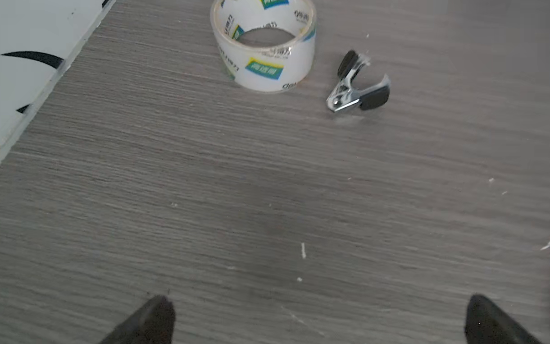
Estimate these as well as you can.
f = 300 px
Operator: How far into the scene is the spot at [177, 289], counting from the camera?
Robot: Looks like 22.0 cm.
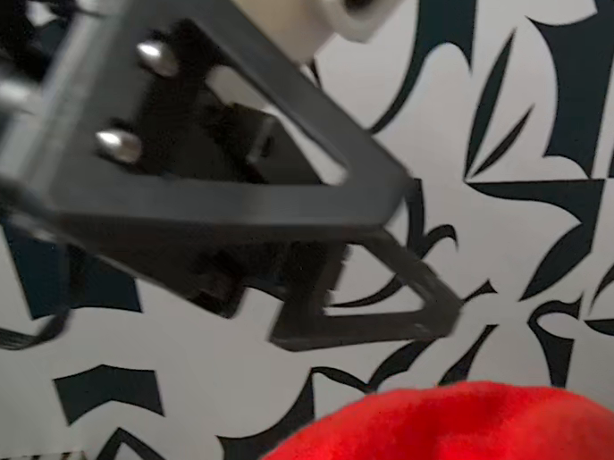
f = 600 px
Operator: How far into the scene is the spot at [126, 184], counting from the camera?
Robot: Looks like 15.4 cm.
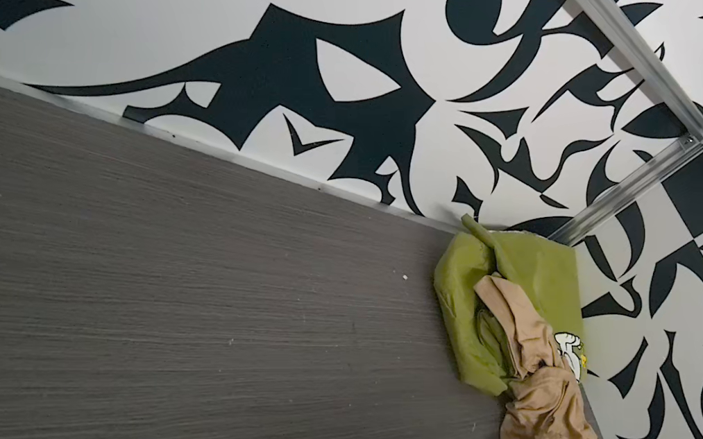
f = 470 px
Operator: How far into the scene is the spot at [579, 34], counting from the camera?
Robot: Looks like 56.4 cm.
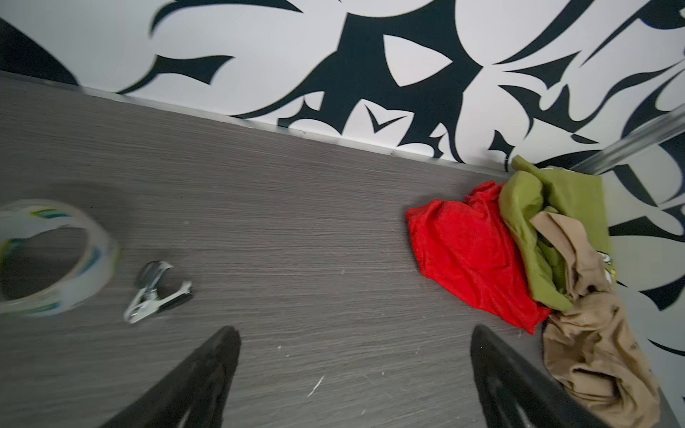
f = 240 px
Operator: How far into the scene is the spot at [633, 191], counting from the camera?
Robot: Looks like 56.3 cm.
